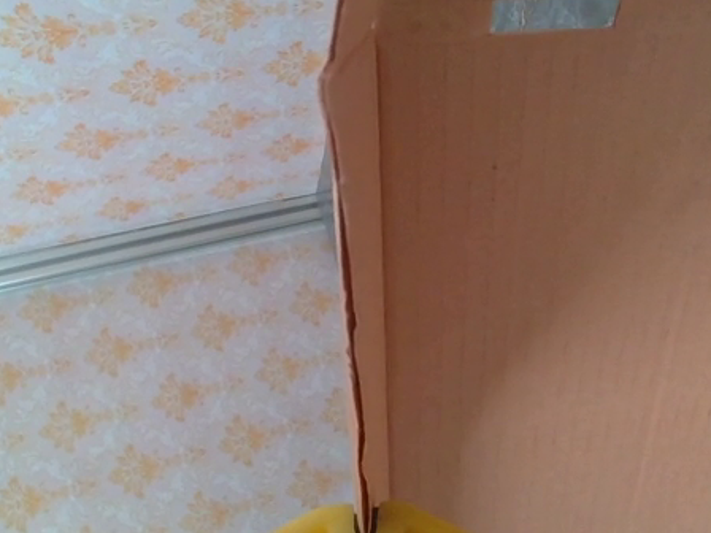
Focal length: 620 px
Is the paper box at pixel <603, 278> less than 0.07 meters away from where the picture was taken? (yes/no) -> no
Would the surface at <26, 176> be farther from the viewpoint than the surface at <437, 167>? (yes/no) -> yes
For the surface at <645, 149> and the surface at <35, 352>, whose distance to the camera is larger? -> the surface at <35, 352>
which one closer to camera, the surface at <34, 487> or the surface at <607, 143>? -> the surface at <607, 143>
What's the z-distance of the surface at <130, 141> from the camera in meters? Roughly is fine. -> 0.58 meters
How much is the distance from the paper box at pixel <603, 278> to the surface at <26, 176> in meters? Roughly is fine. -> 0.60 meters
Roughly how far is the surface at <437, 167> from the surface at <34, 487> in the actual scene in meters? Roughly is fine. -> 0.73 meters
